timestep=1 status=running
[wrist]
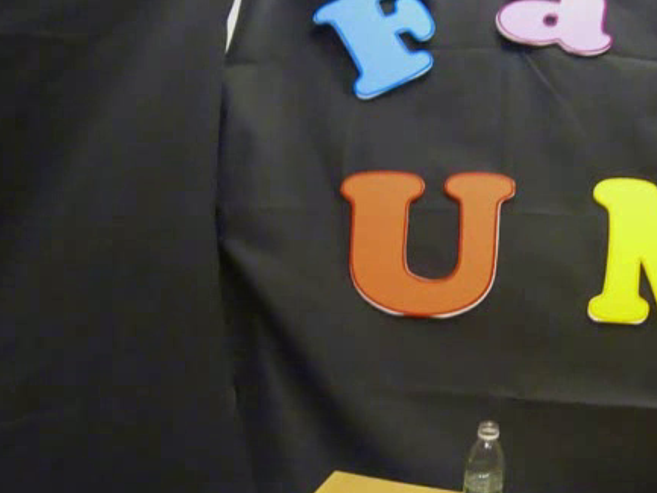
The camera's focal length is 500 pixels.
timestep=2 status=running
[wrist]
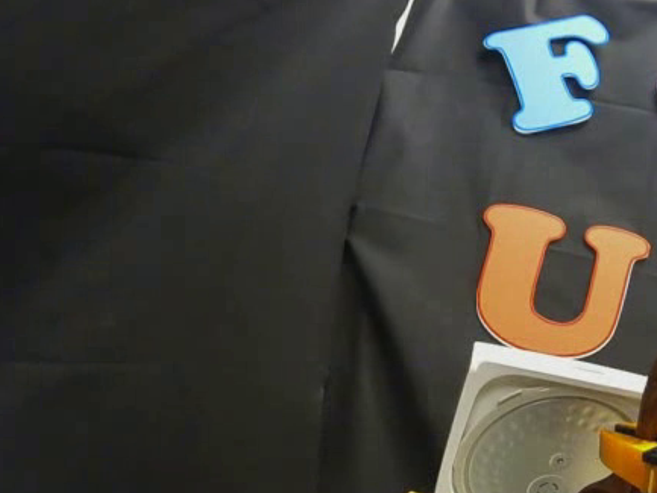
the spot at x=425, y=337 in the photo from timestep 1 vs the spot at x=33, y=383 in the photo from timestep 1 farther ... the spot at x=425, y=337 in the photo from timestep 1
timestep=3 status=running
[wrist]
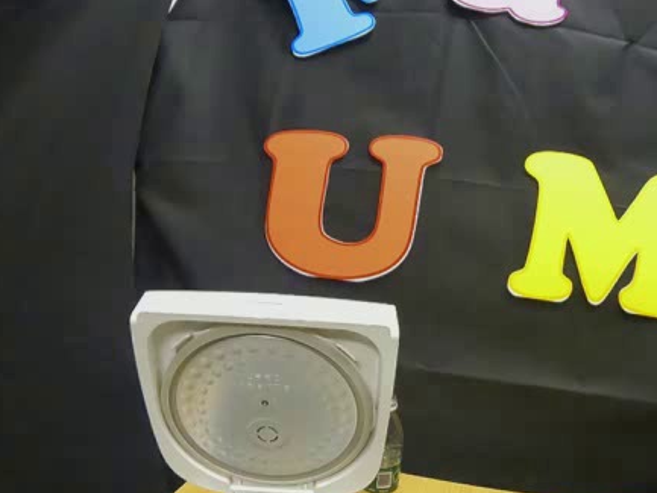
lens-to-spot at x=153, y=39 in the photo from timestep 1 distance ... 83.1 cm
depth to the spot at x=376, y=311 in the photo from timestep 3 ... 39.4 cm
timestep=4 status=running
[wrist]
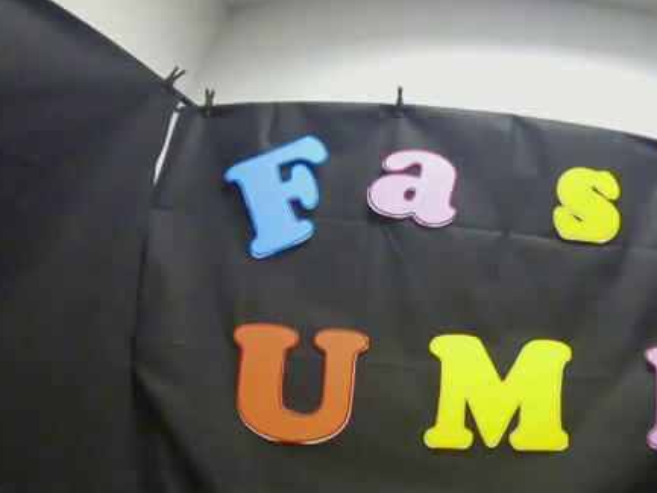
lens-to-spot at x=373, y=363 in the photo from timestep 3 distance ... 38.4 cm
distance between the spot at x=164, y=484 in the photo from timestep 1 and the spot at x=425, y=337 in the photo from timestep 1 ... 58.6 cm
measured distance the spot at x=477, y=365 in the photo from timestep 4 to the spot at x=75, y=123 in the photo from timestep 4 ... 111.4 cm
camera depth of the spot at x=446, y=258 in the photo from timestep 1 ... 82.7 cm
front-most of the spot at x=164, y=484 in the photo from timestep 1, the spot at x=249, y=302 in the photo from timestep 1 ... the spot at x=164, y=484 in the photo from timestep 1
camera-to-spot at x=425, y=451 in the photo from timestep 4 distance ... 93.6 cm
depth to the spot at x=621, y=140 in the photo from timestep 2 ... 78.6 cm
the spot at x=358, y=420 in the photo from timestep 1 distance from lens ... 84.9 cm
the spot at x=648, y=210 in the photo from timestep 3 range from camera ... 67.8 cm
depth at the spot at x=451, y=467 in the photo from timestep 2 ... 37.9 cm
